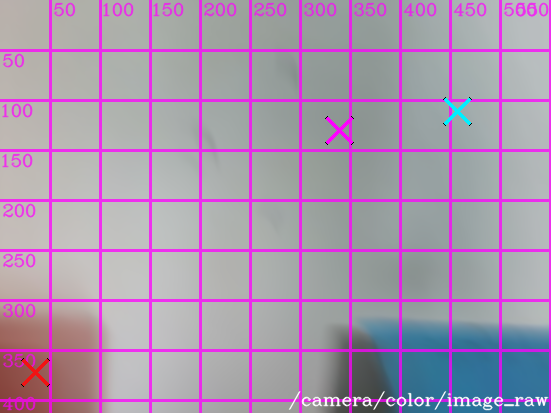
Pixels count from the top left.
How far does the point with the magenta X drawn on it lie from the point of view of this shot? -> I'd estimate 21.6 cm.
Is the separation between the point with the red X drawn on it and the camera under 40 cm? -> Yep.
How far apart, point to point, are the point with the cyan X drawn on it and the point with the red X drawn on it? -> Estimated: 17.0 cm.
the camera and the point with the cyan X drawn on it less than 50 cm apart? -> Yep.
